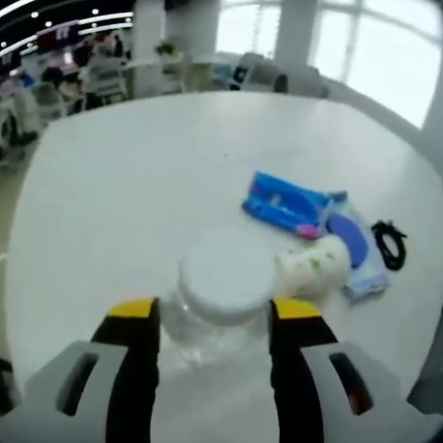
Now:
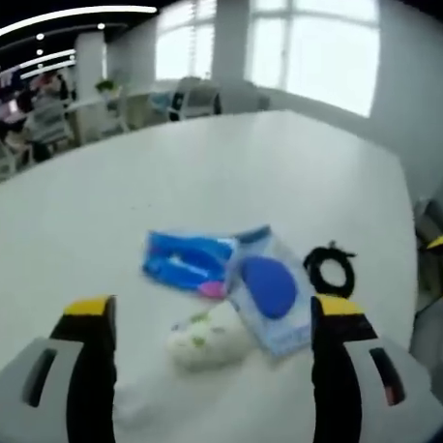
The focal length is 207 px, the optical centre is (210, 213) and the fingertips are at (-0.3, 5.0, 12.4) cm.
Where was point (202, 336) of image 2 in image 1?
[317, 259]
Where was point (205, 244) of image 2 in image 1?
[306, 192]
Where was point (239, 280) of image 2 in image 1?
[325, 230]
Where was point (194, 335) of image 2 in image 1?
[311, 257]
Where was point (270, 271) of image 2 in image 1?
[349, 228]
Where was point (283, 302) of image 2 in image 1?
[360, 254]
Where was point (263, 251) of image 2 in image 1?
[342, 211]
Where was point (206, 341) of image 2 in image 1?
[320, 264]
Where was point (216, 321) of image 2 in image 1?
[329, 248]
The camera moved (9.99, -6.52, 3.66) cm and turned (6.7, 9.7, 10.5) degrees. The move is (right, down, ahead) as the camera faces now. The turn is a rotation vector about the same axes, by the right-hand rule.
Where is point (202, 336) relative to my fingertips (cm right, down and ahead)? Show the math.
In image 1: (317, 259)
Lens distortion: too large to triangulate
Depth ≈ 17.4 cm
Right of the camera ≈ -0.8 cm
Down from the camera ≈ 11.9 cm
From the fingertips = (right, down, depth) − fingertips = (-0.8, 11.9, 17.4) − (-0.3, 5.0, 12.4) = (-0.5, 6.9, 5.0) cm
Would closing now pinch that exact spot? no
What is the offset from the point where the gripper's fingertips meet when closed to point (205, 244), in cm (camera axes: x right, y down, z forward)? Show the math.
In image 1: (306, 192)
Lens distortion: too large to triangulate
Depth ≈ 29.0 cm
Right of the camera = (x − centre x) × depth ÷ focal length = (205 − 210) × 29.0 ÷ 207 = -0.7 cm
Down from the camera = (y − centre y) × depth ÷ focal length = (244 − 213) × 29.0 ÷ 207 = 4.3 cm
From the fingertips = (right, down, depth) − fingertips = (-0.7, 4.3, 29.0) − (-0.3, 5.0, 12.4) = (-0.4, -0.7, 16.6) cm
Would closing now pinch that exact spot? no
